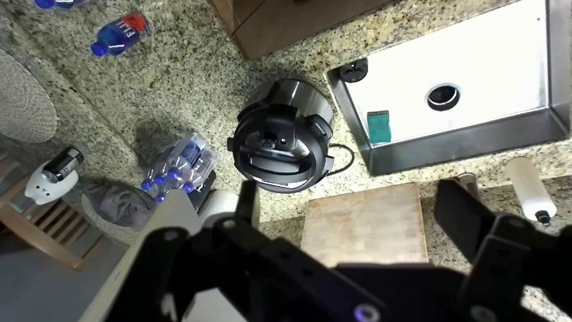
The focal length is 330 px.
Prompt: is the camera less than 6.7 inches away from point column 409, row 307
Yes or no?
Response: yes

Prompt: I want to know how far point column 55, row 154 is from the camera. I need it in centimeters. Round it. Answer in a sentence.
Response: The estimated depth of point column 55, row 154 from the camera is 116 centimeters.

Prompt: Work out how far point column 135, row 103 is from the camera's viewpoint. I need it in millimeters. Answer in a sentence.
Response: Looking through the camera, point column 135, row 103 is about 1055 millimeters away.

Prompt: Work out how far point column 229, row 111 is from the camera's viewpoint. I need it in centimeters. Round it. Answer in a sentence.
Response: The camera is separated from point column 229, row 111 by 100 centimeters.

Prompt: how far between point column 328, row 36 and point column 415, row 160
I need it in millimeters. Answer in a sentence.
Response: The straight-line distance between point column 328, row 36 and point column 415, row 160 is 489 millimeters.

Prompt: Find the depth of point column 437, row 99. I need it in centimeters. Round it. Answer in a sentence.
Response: Point column 437, row 99 appears at a camera distance of 100 centimeters.

